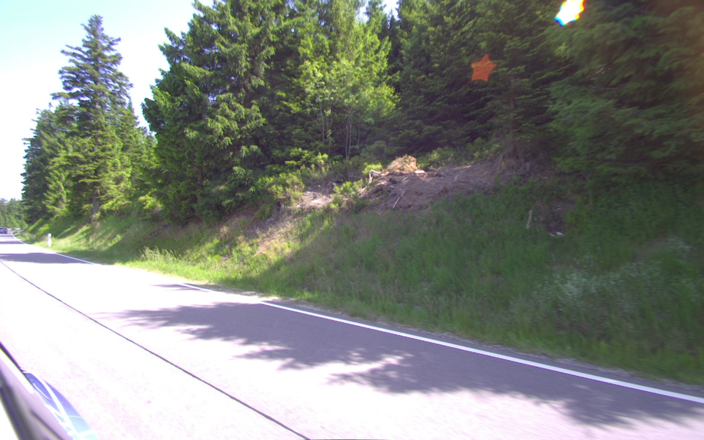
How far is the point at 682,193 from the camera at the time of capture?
20.3ft

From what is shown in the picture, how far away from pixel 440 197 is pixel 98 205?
129 ft

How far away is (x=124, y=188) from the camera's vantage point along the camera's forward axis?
139 ft

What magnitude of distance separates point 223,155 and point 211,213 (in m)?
2.68

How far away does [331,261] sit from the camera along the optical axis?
1052cm

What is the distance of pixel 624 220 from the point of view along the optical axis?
656 centimetres

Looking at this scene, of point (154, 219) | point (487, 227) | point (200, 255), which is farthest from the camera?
point (154, 219)

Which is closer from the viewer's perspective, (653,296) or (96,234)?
(653,296)

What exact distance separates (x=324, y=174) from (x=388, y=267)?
7.13 m

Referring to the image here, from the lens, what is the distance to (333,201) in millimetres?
13121

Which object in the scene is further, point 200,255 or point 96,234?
point 96,234

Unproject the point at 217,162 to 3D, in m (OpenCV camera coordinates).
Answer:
(-5.90, -2.51, 16.75)

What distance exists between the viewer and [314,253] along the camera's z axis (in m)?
11.1

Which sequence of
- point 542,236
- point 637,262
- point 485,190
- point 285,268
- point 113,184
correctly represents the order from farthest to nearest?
point 113,184
point 285,268
point 485,190
point 542,236
point 637,262

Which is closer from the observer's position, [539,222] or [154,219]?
[539,222]

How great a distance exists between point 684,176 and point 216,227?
16143 millimetres

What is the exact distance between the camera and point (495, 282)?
282 inches

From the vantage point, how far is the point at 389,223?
10308 mm

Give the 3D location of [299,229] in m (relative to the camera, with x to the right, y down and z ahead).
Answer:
(-1.65, 0.36, 12.79)

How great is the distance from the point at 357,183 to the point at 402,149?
3266 mm

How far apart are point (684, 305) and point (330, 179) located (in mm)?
11600

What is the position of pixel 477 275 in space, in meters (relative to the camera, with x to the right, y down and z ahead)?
(2.70, 1.13, 7.52)

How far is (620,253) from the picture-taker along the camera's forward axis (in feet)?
20.1
